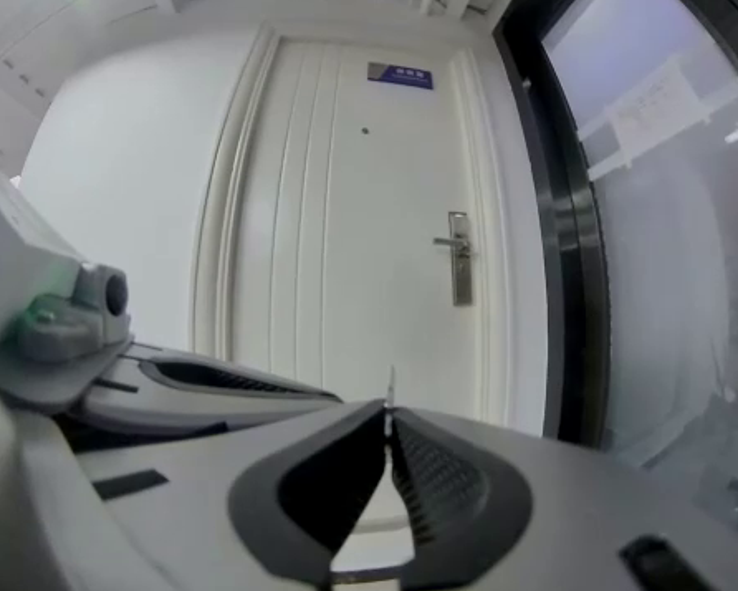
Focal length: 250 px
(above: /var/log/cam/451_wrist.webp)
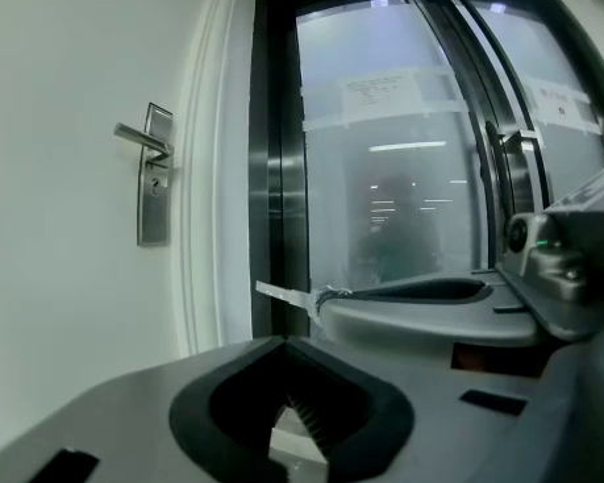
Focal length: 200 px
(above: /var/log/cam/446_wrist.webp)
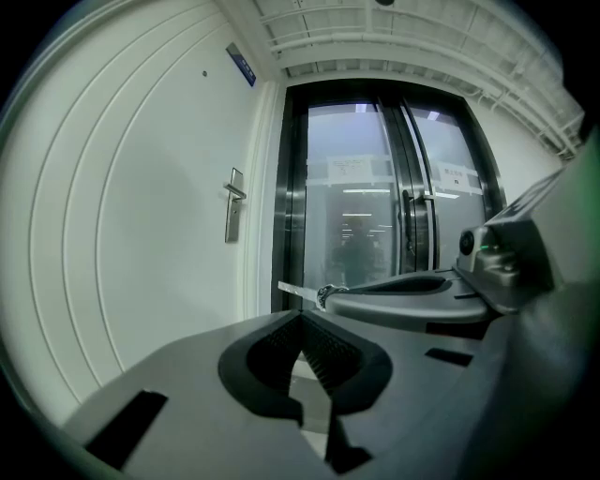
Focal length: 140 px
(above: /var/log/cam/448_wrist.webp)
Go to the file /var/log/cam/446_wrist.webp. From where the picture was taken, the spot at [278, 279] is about 28 inches away.
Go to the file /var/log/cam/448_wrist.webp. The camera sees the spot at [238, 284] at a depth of 24 inches.
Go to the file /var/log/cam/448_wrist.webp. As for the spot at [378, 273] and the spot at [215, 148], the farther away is the spot at [378, 273].
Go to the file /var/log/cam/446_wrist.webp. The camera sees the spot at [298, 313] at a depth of 30 inches.
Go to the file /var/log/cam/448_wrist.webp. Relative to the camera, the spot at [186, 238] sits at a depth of 15 inches.
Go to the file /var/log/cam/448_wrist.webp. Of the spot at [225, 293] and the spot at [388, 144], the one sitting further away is the spot at [388, 144].
